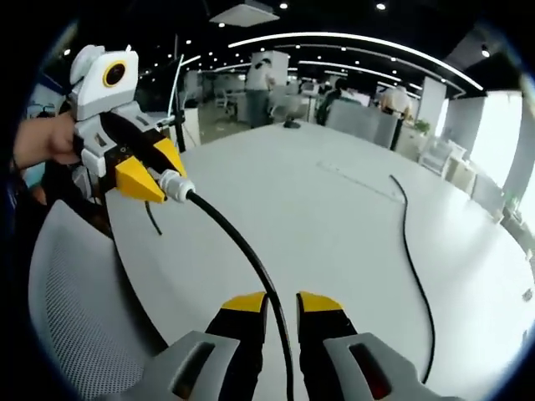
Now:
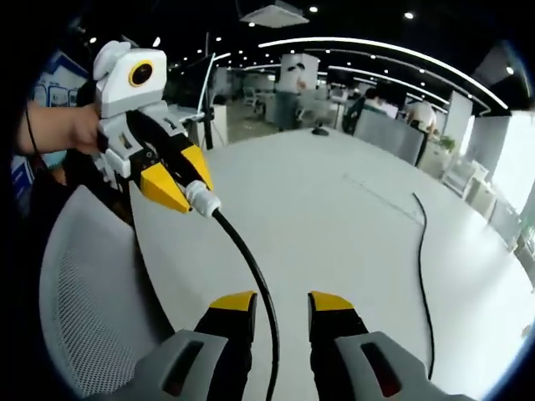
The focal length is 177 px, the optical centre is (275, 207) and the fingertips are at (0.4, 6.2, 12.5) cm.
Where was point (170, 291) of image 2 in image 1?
[155, 296]
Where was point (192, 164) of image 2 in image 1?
[165, 155]
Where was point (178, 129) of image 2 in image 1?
[150, 125]
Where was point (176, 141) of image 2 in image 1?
[149, 136]
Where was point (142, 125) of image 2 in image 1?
[115, 124]
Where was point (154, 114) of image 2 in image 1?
[126, 113]
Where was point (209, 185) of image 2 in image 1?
[182, 173]
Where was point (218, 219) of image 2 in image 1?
[195, 200]
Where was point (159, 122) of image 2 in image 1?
[131, 120]
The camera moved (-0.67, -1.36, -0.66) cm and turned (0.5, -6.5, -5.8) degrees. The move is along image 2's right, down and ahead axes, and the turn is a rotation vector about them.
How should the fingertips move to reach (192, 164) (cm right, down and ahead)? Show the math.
Match in image 1: (165, 155)
Lens distortion: too large to triangulate
Depth: about 14.4 cm
Right of the camera: about -7.5 cm
Down from the camera: about -3.9 cm
From the fingertips = (right, down, depth) - fingertips = (-7.5, -3.9, 14.4) - (0.4, 6.2, 12.5) = (-7.9, -10.1, 1.9) cm
Would the fingertips close on that exact spot? no
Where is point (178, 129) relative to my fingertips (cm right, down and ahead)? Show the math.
Match in image 1: (150, 125)
Lens distortion: too large to triangulate
Depth: about 15.2 cm
Right of the camera: about -10.2 cm
Down from the camera: about -8.3 cm
From the fingertips = (right, down, depth) - fingertips = (-10.2, -8.3, 15.2) - (0.4, 6.2, 12.5) = (-10.6, -14.5, 2.7) cm
Would the fingertips close on that exact spot? no
